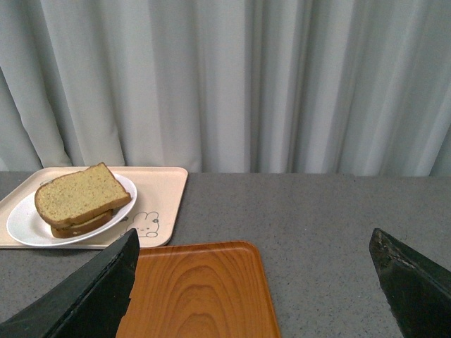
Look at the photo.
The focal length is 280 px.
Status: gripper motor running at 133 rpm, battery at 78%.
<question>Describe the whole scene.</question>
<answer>A sandwich sits on a white plate, which rests on a pale peach tray with a small cartoon animal drawn on it. A brown wood-grain board or tray lies nearby on a dark grey surface, with a light grey curtain hanging behind. Dark gripper fingers reach in from both sides at the bottom.</answer>
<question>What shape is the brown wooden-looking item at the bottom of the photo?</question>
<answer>It is a rectangle with rounded corners.</answer>
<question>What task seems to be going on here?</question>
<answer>Probably handling or serving food</answer>
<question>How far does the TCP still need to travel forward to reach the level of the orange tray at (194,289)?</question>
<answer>~7.5 inches</answer>
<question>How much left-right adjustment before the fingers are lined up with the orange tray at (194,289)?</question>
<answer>2.2 inches to the left</answer>
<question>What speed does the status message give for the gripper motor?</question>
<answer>133 rpm</answer>
